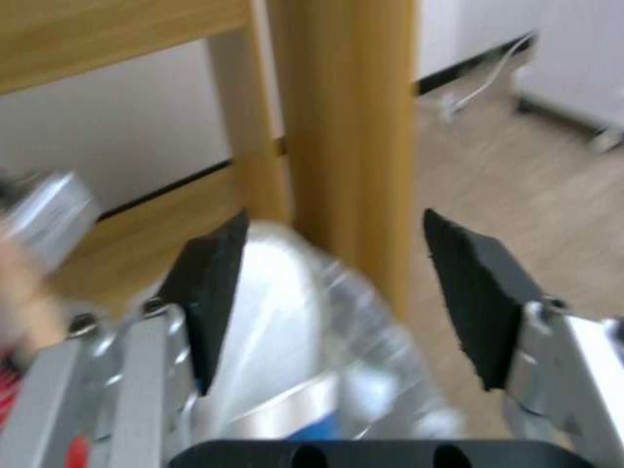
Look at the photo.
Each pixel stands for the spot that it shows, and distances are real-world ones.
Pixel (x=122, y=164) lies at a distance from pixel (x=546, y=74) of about 1.222 meters.
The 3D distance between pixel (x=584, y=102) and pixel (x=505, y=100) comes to 0.310 meters.
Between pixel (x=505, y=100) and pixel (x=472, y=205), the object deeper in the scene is pixel (x=505, y=100).
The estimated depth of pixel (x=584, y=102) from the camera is 0.861 meters.
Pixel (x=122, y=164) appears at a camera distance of 0.818 meters.
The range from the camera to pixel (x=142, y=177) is 0.851 meters.
